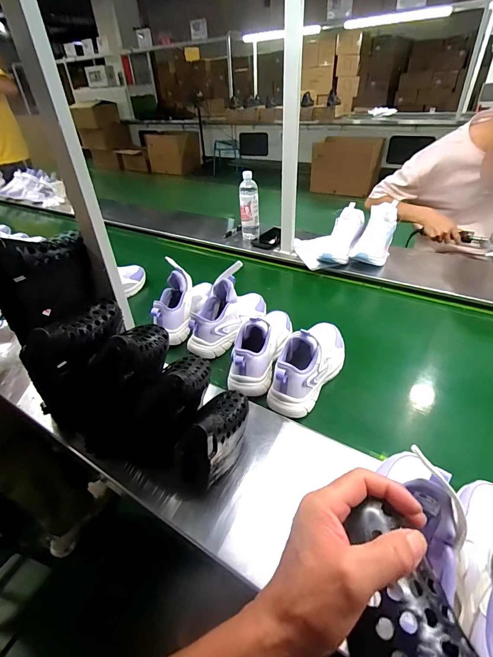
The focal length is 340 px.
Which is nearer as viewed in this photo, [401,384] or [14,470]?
[401,384]

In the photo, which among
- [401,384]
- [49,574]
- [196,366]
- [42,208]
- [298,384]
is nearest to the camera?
[196,366]

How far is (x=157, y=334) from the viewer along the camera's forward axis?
0.524 metres

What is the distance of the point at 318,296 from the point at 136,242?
0.579m

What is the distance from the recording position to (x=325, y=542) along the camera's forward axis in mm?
224

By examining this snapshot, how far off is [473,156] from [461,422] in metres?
0.865

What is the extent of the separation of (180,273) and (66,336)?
1.251 ft

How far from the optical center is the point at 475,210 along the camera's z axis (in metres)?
1.142

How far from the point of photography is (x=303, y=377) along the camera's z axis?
0.579 meters

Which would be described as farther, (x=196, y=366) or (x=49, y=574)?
(x=49, y=574)

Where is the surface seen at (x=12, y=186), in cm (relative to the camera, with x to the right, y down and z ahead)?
(-129.1, -78.3, 185.2)

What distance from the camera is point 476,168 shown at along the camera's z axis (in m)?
1.007

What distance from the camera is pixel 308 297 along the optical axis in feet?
3.543

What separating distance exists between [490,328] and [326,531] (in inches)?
29.90

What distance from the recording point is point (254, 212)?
3.799 feet

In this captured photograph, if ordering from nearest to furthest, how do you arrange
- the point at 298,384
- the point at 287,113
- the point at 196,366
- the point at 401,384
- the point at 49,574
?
the point at 196,366 < the point at 298,384 < the point at 401,384 < the point at 287,113 < the point at 49,574

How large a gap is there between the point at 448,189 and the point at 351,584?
123.5 cm

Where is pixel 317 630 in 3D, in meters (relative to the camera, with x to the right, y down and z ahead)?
(0.043, 0.183, 0.203)

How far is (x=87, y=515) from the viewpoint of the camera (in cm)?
113.8

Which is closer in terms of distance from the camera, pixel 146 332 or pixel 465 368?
pixel 146 332

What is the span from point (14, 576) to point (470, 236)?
5.921 feet

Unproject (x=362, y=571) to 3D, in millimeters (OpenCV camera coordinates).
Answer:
(71, 148, 204)

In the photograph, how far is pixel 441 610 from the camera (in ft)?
0.701
